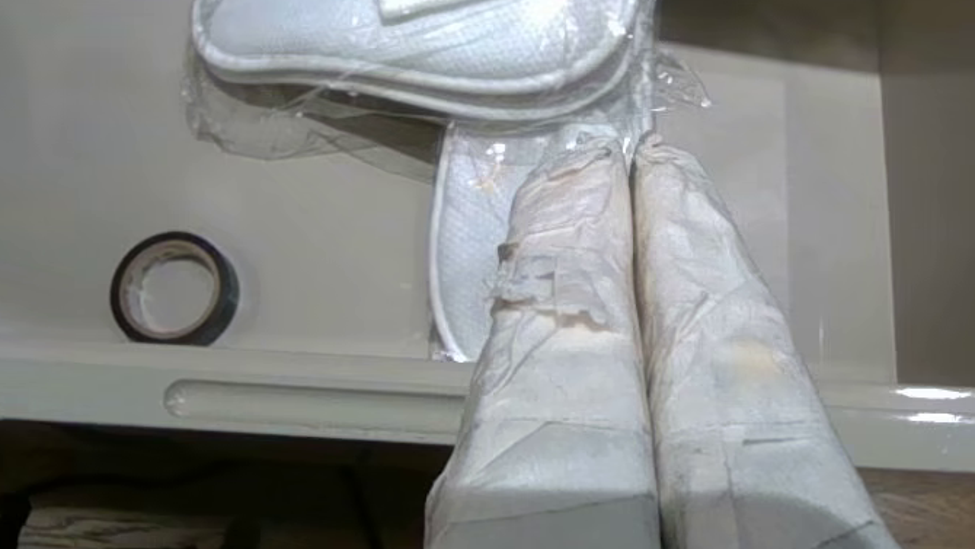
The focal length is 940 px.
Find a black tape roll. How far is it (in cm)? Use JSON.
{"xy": [168, 246], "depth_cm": 47.3}
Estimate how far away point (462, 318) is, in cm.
44.7
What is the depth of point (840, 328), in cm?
45.7
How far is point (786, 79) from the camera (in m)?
0.496
